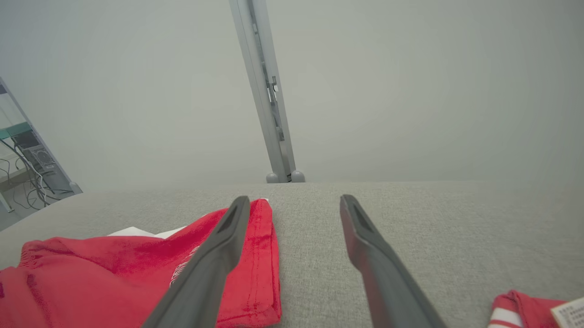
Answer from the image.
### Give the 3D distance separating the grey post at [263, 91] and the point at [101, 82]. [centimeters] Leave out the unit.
52.2

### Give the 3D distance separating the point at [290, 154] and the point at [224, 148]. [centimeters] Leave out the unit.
20.4

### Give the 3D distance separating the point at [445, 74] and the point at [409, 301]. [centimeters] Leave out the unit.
54.6

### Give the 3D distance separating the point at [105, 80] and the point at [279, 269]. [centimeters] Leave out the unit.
81.4

